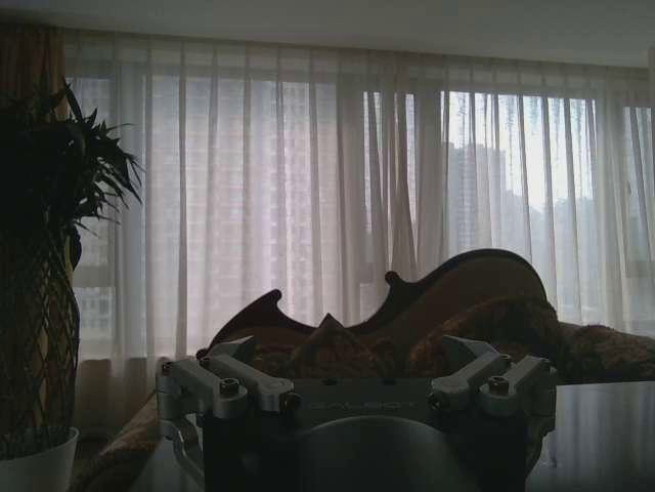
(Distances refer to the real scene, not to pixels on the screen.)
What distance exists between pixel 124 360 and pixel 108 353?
0.101 meters

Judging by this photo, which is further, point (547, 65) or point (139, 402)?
point (547, 65)

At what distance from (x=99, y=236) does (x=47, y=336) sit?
34.01 inches

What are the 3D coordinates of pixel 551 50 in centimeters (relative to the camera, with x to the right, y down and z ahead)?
(133.3, -118.6, 237.7)

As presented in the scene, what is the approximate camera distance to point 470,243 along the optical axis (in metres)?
2.582

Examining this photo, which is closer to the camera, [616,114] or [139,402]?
[139,402]

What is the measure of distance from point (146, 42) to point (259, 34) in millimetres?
690

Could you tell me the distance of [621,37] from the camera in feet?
7.209

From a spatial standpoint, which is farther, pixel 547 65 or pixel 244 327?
pixel 547 65

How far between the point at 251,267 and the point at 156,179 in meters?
0.742

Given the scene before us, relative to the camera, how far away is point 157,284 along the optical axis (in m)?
2.292

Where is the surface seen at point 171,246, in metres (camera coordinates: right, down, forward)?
(-0.902, -0.018, 2.313)

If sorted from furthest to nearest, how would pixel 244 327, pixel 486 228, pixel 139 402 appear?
1. pixel 486 228
2. pixel 139 402
3. pixel 244 327

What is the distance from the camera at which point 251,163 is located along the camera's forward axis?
2398 millimetres

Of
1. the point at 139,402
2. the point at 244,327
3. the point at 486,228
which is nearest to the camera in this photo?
the point at 244,327

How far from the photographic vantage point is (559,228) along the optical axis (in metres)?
2.668

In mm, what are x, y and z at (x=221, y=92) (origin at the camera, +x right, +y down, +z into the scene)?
(-634, -934, 2389)

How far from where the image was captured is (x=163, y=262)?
230.3cm

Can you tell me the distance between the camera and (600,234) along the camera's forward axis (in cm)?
271.7

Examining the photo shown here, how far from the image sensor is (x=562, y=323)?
180.5cm

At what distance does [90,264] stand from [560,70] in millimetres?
3257

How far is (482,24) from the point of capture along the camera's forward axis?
2.072 metres

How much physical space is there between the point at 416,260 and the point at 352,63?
4.271 ft
